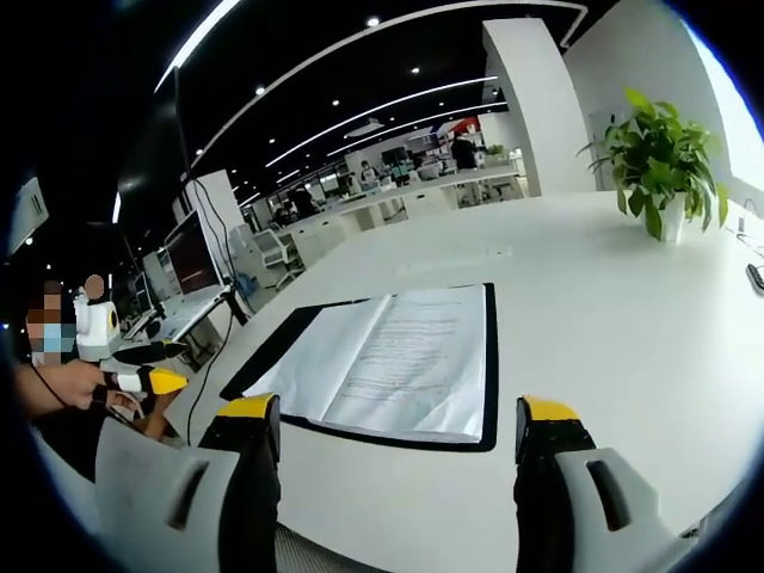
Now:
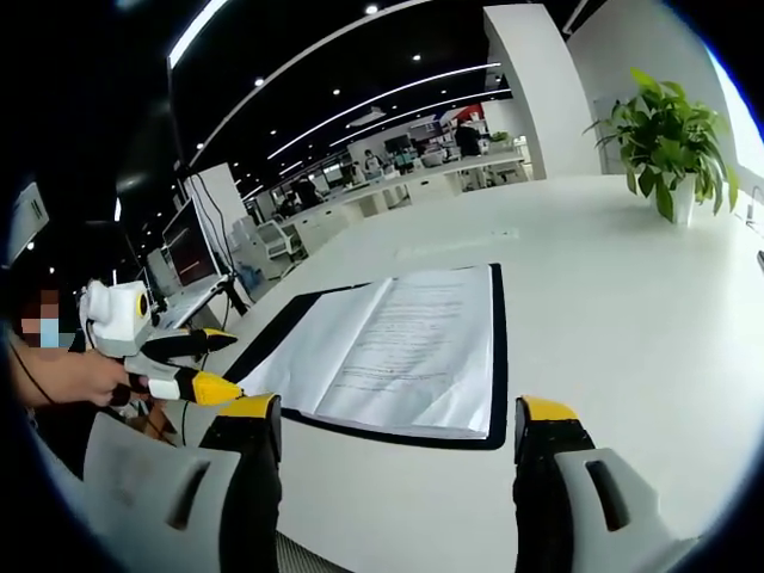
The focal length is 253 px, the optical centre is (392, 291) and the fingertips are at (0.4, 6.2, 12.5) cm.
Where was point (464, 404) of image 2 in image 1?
[460, 412]
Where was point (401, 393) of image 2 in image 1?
[403, 402]
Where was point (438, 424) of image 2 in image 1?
[437, 429]
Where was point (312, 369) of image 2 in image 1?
[317, 380]
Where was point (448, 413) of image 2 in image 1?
[445, 420]
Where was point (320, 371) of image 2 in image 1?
[325, 382]
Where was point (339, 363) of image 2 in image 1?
[343, 375]
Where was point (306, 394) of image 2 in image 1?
[312, 403]
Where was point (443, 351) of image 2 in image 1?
[440, 365]
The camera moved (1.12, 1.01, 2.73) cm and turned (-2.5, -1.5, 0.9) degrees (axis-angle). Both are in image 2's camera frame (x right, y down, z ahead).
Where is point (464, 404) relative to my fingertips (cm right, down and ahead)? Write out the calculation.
Same point in image 1: (460, 412)
Lens distortion: too large to triangulate
Depth ≈ 19.8 cm
Right of the camera ≈ 6.3 cm
Down from the camera ≈ 9.8 cm
From the fingertips = (right, down, depth) - fingertips = (6.3, 9.8, 19.8) - (0.4, 6.2, 12.5) = (5.9, 3.6, 7.3) cm
Between the fingers? no
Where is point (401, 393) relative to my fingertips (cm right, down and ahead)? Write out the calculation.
Same point in image 1: (403, 402)
Lens distortion: small
With the camera's turn undone = (403, 402) rotated by (2.5, 1.5, -0.9) degrees = (411, 389)
Shift in x = 411 - 401 = 10 px
Pixels from centre = 411 - 392 = 19 px
Depth = (focal length × move right - pixels from centre × move ahead) / shift = (253 × 1.12 - 19 × 2.73) / 10 = (283.36 - 51.87) / 10 = 231.49 / 10 = 23.1 cm
Right of the camera ≈ 0.9 cm
Down from the camera ≈ 9.8 cm
From the fingertips = (right, down, depth) - fingertips = (0.9, 9.8, 23.1) - (0.4, 6.2, 12.5) = (0.5, 3.6, 10.6) cm
Between the fingers? no
